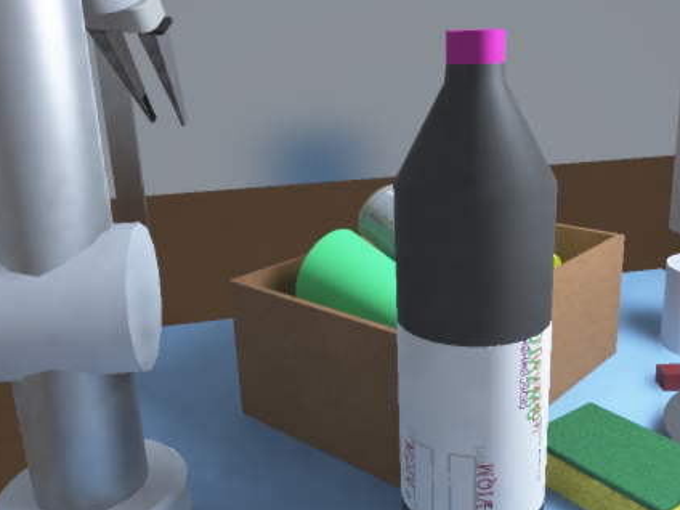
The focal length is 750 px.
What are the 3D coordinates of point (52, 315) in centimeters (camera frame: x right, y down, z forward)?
(-15.5, 3.2, 41.7)

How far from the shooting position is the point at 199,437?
0.61 m

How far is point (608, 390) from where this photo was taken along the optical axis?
2.103ft

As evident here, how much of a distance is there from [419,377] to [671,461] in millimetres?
204

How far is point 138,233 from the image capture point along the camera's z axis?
1.495 feet

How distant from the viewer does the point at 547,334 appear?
1.315 feet

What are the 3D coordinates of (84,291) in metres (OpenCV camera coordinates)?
(-0.138, 0.020, 0.417)

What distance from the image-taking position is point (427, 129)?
0.38 m

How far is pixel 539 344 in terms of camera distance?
394 millimetres

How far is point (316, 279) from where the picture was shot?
59.3 centimetres

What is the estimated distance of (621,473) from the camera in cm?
47.0

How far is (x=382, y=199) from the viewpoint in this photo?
61.7cm

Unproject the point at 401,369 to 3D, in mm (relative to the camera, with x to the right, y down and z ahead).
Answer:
(35, 65, 421)
